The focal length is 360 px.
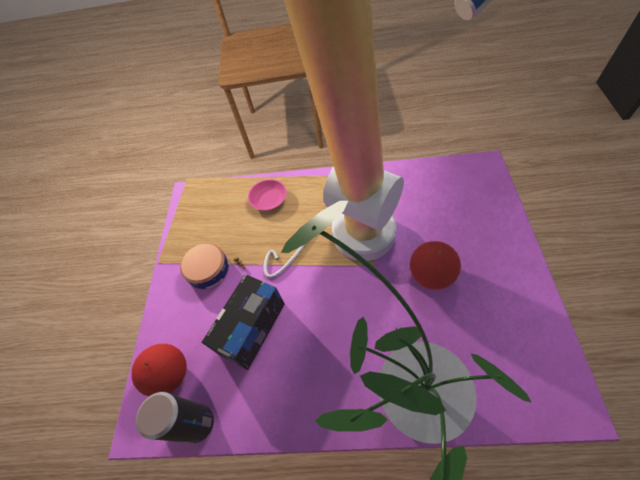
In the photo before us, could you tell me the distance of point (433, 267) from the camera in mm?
569

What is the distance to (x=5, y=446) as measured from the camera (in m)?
1.305

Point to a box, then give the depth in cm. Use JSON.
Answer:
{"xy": [245, 322], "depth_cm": 55.1}

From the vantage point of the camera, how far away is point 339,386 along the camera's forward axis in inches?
22.00

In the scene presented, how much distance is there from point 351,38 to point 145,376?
1.712 feet

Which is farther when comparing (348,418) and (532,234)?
(532,234)

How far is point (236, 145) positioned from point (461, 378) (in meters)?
1.876

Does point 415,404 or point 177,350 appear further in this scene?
point 177,350

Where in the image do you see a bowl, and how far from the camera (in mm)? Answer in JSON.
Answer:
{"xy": [266, 194], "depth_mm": 773}

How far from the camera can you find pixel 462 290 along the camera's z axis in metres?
0.619

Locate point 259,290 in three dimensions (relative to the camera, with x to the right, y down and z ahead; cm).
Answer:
(-9.8, 8.1, 57.7)

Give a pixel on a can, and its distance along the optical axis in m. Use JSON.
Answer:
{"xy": [204, 266], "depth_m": 0.659}

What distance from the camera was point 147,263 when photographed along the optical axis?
1659mm

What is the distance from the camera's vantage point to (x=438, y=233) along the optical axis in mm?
683

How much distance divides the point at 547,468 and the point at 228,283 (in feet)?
3.791

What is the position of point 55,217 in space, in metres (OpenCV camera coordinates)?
(-1.395, -0.120, 1.877)

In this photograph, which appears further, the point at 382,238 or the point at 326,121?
the point at 382,238

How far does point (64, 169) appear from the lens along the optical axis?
206.7cm

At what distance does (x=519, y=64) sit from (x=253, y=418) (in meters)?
2.416

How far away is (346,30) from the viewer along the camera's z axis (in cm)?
28.8
